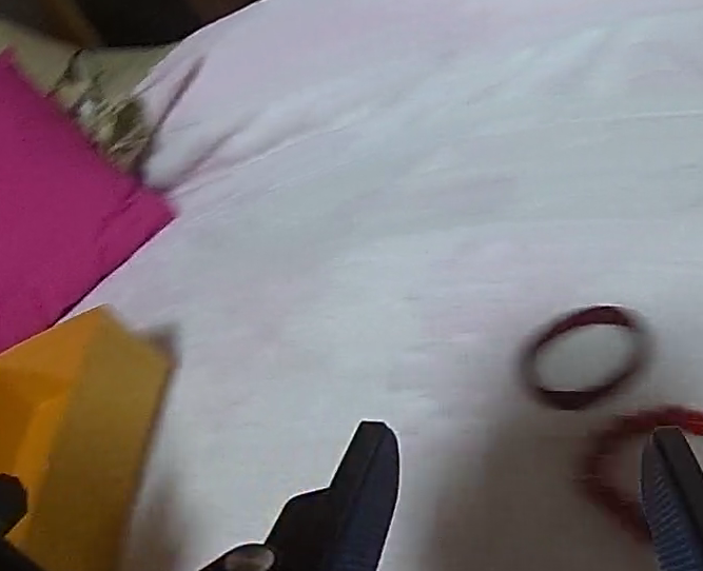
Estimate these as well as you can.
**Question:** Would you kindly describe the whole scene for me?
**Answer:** A pale cloth covers most of the view, with a bright pink cushion-like item at the upper left and a yellow-orange open box below it. Two reddish rings lie on the cloth at the right, one darker than the other. Dark gripper fingers reach in from the bottom edge, and the image is somewhat blurry.

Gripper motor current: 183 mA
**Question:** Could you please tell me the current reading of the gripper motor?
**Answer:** The gripper motor current is 183 mA.

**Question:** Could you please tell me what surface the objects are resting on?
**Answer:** They are resting on a pale, slightly wrinkled sheet of fabric.

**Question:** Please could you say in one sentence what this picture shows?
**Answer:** The picture shows a gripper's dark fingers over a pale cloth with two reddish rings, a yellow-orange open box and a bright pink cushion-like item.

**Question:** How far into the scene is the box at (81,401), counting from the camera in m? Reply in plain English.
**Answer:** I'd say 0.348 m.

